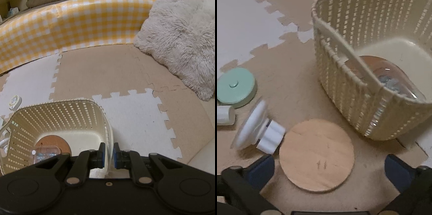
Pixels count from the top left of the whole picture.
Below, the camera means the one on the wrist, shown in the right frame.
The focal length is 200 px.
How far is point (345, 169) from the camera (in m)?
0.166
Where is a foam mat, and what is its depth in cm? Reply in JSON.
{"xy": [282, 65], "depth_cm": 23.7}
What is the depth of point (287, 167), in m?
0.163
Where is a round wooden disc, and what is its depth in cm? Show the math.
Position in the image: (316, 155)
Opposite edges: (282, 142), (352, 169)
Span in the image = sqrt((352 - 282)**2 + (169 - 142)**2) = 75 px
Actual span ~ 6.6 cm
Depth = focal length * actual span / span in the image = 200 * 6.6 / 75 = 17.6 cm
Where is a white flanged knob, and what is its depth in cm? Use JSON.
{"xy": [258, 127], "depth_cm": 16.0}
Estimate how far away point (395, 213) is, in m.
0.062
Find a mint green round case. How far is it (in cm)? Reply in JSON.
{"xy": [236, 87], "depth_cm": 20.1}
